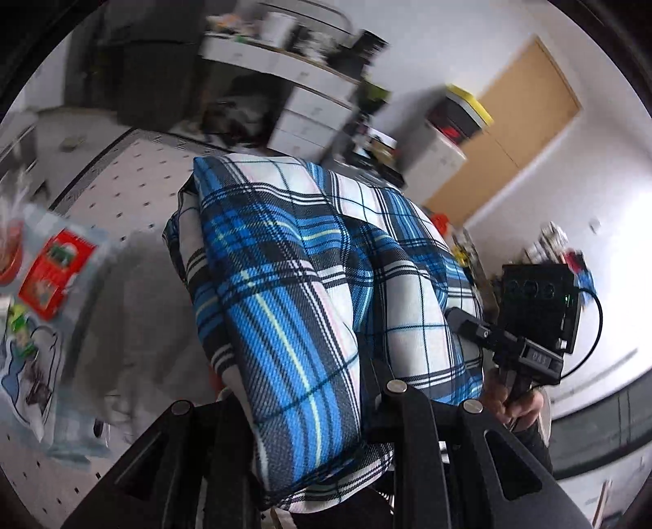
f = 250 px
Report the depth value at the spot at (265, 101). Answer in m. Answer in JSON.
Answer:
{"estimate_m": 1.191}
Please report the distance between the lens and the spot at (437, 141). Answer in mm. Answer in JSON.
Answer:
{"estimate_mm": 1188}
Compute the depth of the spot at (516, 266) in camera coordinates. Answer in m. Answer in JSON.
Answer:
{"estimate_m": 0.184}
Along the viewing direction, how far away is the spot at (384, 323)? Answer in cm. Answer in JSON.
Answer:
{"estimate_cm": 12.3}
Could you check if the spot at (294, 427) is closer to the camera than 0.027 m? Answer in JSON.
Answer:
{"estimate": false}
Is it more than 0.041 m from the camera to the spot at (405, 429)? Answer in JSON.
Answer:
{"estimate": true}
